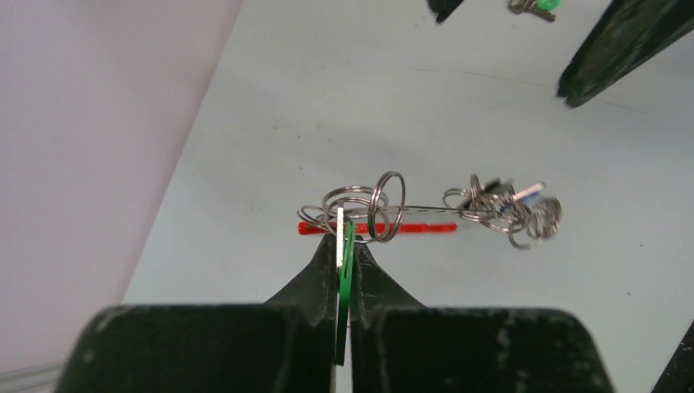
What's the distance to the green key seen at x=347, y=274 from the camera position? No need to be exact. Answer in a sentence.
Answer: The green key seen at x=347, y=274 appears at a camera distance of 10 cm.
How much distance separates the camera from the spot at x=313, y=172? No need to be exact. Answer in a sentence.
Answer: Looking through the camera, the spot at x=313, y=172 is about 48 cm away.
At what distance from the camera does the spot at x=199, y=156 appear? No need to be exact. Answer in a sentence.
Answer: Along the camera's viewing axis, the spot at x=199, y=156 is 61 cm out.
